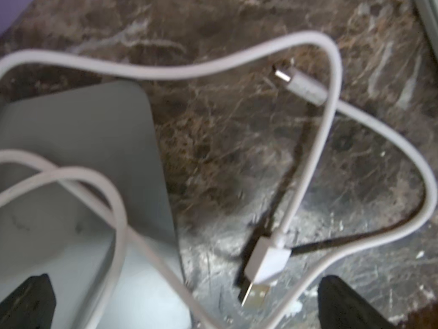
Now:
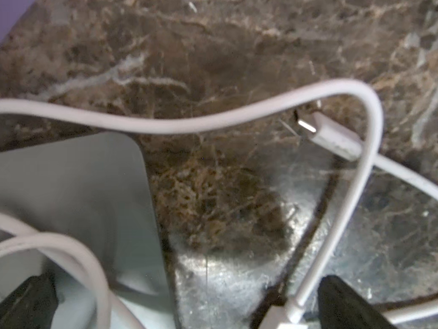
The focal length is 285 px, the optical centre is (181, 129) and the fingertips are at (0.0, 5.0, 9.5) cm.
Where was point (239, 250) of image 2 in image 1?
[230, 190]
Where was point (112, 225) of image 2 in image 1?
[124, 165]
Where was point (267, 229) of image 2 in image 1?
[254, 170]
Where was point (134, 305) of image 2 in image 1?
[144, 236]
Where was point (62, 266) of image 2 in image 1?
[82, 200]
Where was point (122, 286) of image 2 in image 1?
[133, 218]
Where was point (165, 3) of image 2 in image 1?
out of view
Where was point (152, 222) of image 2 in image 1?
[158, 162]
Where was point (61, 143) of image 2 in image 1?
[79, 90]
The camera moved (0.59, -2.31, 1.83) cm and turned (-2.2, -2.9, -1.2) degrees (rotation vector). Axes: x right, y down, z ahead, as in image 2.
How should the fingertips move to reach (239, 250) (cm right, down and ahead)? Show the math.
Match in image 1: (230, 190)
Lens distortion: small
Without the rotation = (230, 190) rotated by (2.2, 2.9, 1.2) degrees = (243, 180)
Parallax in y = 180 - 250 = -70 px
Pixels from centre = 180 - 129 = 51 px
Depth = (focal length * move down - pixels from centre * move ahead) / parallax = (285 * (-2.31) - 51 * 1.83) / (-70) = (-658.35 - 93.33) / (-70) = -751.68 / (-70) = 10.7 cm
Right of the camera: about 2.2 cm
Down from the camera: about 4.2 cm
From the fingertips = (right, down, depth) - fingertips = (2.2, 4.2, 10.7) - (0.0, 5.0, 9.5) = (2.2, -0.8, 1.2) cm
Between the fingers? maybe
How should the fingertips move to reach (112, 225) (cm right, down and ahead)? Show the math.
Match in image 1: (124, 165)
Lens distortion: small
Without the rotation = (124, 165) rotated by (2.2, 2.9, 1.2) degrees = (138, 153)
Parallax in y = 153 - 225 = -72 px
Pixels from centre = 153 - 129 = 24 px
Depth = (focal length * move down - pixels from centre * move ahead) / parallax = (285 * (-2.31) - 24 * 1.83) / (-72) = (-658.35 - 43.92) / (-72) = -702.27 / (-72) = 9.8 cm
Right of the camera: about -2.4 cm
Down from the camera: about 3.1 cm
From the fingertips = (right, down, depth) - fingertips = (-2.4, 3.1, 9.8) - (0.0, 5.0, 9.5) = (-2.4, -1.9, 0.3) cm
Between the fingers? maybe
